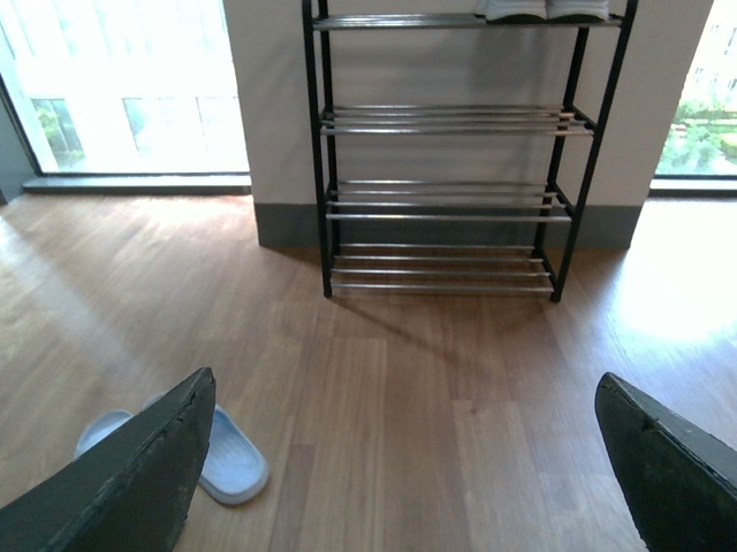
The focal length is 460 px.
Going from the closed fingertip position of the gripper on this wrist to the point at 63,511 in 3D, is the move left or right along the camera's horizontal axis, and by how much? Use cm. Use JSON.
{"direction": "left", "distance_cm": 4.8}

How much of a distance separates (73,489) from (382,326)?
0.853 metres

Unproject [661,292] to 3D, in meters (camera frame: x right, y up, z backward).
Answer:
(0.645, -0.025, -1.002)

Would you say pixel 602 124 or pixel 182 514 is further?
pixel 602 124

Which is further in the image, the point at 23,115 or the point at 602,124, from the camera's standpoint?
the point at 23,115

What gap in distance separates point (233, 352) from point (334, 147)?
513 mm

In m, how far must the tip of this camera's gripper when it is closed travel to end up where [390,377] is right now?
0.710

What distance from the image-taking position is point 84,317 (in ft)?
3.104

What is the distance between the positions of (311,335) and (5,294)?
719 millimetres

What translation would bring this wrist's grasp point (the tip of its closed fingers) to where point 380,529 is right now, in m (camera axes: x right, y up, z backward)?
(0.007, -0.294, -0.480)

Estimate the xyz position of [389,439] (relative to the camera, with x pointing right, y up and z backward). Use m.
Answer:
(0.031, -0.239, -0.690)

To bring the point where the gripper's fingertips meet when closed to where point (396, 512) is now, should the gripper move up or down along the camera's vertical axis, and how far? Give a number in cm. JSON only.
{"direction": "down", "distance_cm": 28.1}

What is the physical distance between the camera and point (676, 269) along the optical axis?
108.0cm

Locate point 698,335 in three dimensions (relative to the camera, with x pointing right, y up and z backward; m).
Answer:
(0.636, -0.105, -0.877)

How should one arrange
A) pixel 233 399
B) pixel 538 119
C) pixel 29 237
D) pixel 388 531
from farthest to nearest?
pixel 29 237 → pixel 538 119 → pixel 233 399 → pixel 388 531

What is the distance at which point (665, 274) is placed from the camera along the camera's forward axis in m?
1.066

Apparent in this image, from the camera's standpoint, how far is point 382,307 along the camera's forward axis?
962 mm

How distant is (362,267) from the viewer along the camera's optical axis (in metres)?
1.102

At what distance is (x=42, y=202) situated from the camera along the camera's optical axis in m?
1.436

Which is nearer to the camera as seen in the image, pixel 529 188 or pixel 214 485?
pixel 214 485

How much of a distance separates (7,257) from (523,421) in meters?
1.277

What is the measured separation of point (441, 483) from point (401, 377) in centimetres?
20.4

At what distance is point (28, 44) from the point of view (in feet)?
4.425

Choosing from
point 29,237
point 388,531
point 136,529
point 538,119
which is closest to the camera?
point 136,529

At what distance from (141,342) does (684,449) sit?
3.103 ft

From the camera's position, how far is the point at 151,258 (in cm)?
114.5

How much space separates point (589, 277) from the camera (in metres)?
1.053
